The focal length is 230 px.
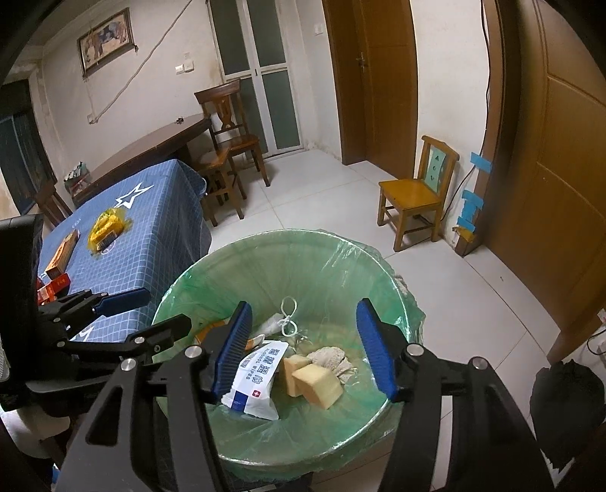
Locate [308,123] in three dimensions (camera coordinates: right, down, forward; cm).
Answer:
(2.1, -130.8, 215.2)

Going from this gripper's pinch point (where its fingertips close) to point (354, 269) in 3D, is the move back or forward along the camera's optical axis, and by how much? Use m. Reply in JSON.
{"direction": "forward", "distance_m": 0.096}

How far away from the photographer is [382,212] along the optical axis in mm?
1219

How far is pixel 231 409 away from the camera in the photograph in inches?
7.34

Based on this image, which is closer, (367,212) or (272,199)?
(367,212)

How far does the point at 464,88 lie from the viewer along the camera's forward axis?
0.606m

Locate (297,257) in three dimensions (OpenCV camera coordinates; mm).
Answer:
(-10, 8, 263)

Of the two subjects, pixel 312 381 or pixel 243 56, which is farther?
pixel 243 56

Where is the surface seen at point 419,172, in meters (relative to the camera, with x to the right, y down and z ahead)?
(0.597, -0.409, 1.077)

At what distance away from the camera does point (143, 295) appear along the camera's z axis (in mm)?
170

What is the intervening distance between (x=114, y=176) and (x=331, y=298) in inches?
47.29

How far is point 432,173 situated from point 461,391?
1.164 metres

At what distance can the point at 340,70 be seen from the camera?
4.499ft

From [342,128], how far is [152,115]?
5.699ft

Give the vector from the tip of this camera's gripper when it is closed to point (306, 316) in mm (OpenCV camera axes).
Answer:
(-1, 50, 164)

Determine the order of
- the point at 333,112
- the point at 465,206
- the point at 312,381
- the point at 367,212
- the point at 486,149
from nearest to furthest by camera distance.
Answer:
the point at 312,381, the point at 486,149, the point at 465,206, the point at 367,212, the point at 333,112

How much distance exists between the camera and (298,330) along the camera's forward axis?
0.957ft

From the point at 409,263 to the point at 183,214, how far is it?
99.1 centimetres

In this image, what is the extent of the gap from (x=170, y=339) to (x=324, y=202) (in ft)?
4.921

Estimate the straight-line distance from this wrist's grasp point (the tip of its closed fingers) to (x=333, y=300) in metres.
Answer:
0.137

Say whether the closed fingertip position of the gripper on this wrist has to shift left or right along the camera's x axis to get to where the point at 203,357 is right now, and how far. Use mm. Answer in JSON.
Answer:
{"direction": "left", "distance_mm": 37}

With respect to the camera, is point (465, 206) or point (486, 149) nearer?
point (486, 149)

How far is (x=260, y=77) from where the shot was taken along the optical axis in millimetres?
1739

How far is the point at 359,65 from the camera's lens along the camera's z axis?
1.360m

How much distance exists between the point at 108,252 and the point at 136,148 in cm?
125.4

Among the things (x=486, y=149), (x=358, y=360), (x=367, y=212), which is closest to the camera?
(x=358, y=360)

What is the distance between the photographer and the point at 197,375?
0.208 feet
